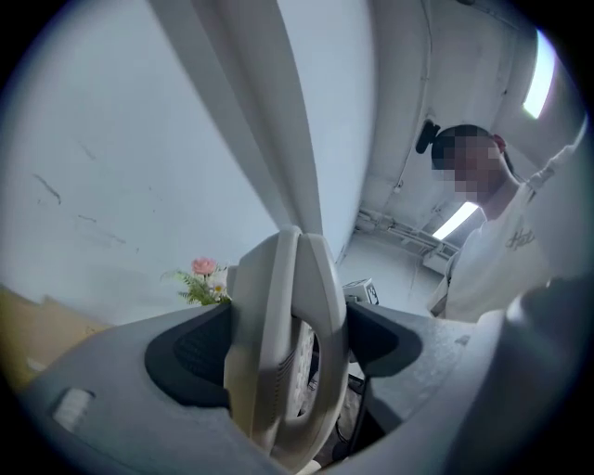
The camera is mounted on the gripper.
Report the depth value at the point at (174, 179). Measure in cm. 24.6 centimeters
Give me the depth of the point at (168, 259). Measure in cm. 29.2 centimeters
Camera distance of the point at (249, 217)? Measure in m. 0.501 meters
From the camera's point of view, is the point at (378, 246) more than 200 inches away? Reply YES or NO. NO
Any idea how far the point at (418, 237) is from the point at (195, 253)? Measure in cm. 348.6 centimeters
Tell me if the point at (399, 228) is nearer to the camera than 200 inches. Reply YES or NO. YES
